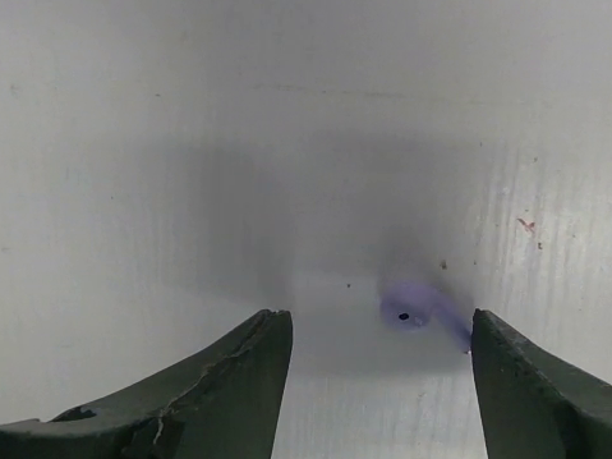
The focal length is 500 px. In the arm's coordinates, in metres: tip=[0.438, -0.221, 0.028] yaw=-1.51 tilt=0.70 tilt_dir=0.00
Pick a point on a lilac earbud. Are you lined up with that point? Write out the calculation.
Lilac earbud: pixel (409, 304)
Spot straight below the gripper: (377, 315)
Gap right in the image ≈ 0.009 m
Gap up in the image ≈ 0.003 m
Image right, in the arm's axes = (cos(yaw), sin(yaw)) = (cos(-1.51), sin(-1.51)) = (0.061, -0.998)
Image up, in the arm's axes = (-sin(yaw), cos(yaw)) = (0.998, 0.061)
Move = gap right × image right + gap up × image up = 0.009 × (0.061, -0.998) + 0.003 × (0.998, 0.061) = (0.004, -0.009) m
Target = tip + move = (0.438, -0.221) + (0.004, -0.009) = (0.442, -0.230) m
Length of the move = √(0.004² + (-0.009)²) = 0.010 m
Lined up (within 0.02 m)? 0.010 < 0.02, so yes
